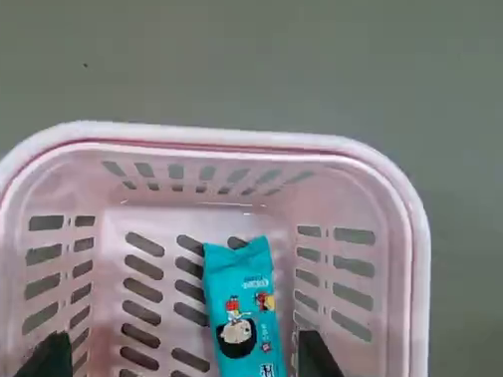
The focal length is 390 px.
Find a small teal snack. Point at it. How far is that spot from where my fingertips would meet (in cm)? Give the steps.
Where the fingertips would meet: at (188, 334), depth: about 15.6 cm
Small teal snack: at (238, 276), depth: about 28.7 cm
Ahead = object depth - fingertip depth = 28.7 - 15.6 = 13.1 cm
Right of the fingertips: about 3.0 cm
Down from the fingertips: about 0.3 cm
Straight-line distance = sqrt(ahead^2 + right^2 + down^2) = sqrt(13.1^2 + 3.0^2 + 0.3^2) = 13.4 cm
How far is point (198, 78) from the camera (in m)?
0.324
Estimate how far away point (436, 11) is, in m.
0.342
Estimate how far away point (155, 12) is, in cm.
32.4
